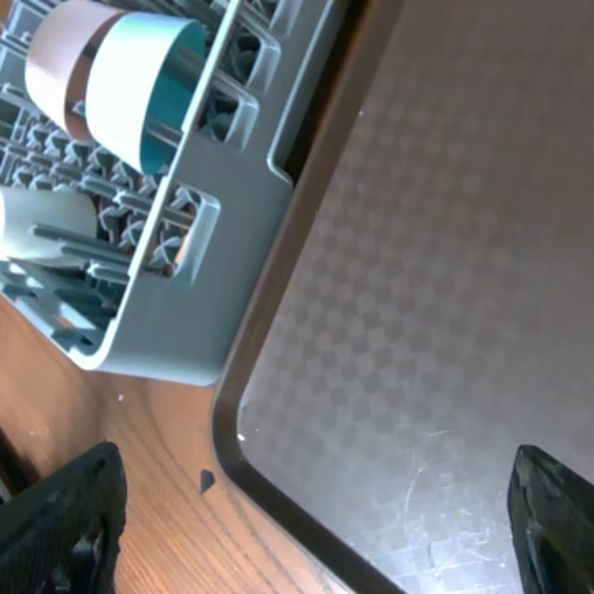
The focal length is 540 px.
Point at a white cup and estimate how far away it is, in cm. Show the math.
Position in the image: (15, 208)
Edge pixels: (33, 261), (38, 190)
Apparent span = sqrt((38 - 33)**2 + (261 - 190)**2) = 71 px
Physical span ~ 6.4 cm
Depth = focal length * physical span / apparent span = 540 * 6.4 / 71 = 48.7 cm
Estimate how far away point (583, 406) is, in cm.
25.6
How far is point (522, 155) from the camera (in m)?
0.295
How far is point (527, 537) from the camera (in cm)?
8.7
